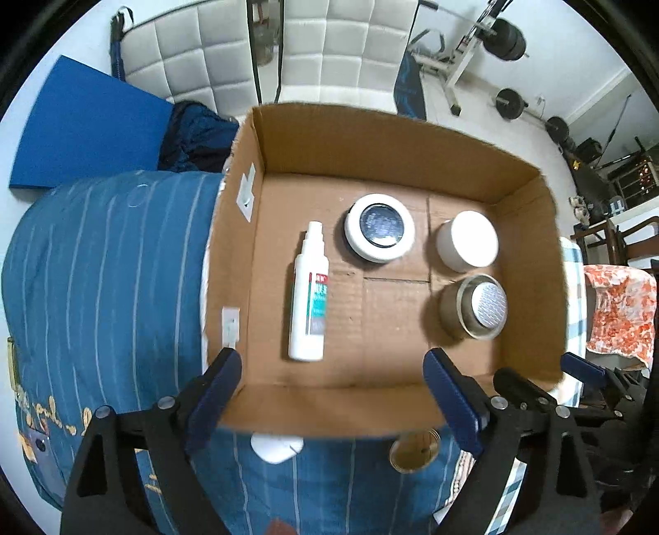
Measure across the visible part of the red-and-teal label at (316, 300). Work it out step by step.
Physical span ≈ 5.9 cm
Opposite edges: (314, 334), (318, 274)
Apparent span = √((318 - 314)² + (334 - 274)²) = 60 px
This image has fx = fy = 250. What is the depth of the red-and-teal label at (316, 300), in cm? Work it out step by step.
Depth = focal length × physical span / apparent span = 250 × 5.9 / 60 = 24.6 cm
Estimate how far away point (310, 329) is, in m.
0.24
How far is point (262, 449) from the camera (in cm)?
23.2
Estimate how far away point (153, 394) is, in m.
0.23
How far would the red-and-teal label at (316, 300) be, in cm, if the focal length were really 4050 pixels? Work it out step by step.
Depth = focal length × physical span / apparent span = 4050 × 5.9 / 60 = 398.2 cm
